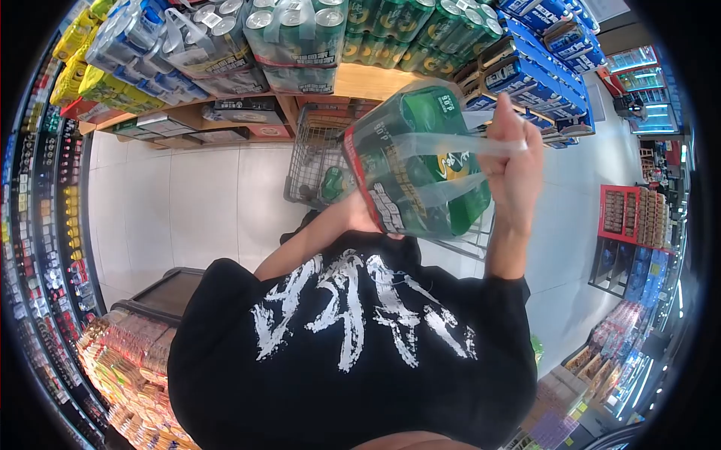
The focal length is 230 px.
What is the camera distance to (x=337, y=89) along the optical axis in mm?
629

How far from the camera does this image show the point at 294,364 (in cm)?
17.7

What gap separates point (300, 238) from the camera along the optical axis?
0.397 m

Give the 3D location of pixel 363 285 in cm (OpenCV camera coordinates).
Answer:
(1.5, 8.9, 32.4)

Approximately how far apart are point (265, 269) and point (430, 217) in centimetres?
29.0

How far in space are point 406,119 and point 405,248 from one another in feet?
1.270

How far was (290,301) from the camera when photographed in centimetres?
27.2

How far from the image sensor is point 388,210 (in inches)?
13.70

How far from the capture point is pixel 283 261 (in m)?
0.389

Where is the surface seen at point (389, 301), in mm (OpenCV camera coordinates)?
(52, 110, 312)

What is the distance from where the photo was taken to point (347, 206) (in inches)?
15.80

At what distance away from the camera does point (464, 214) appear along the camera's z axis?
0.890 feet

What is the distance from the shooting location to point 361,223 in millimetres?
414

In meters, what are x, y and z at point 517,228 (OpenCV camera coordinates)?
(0.192, 0.006, 0.219)
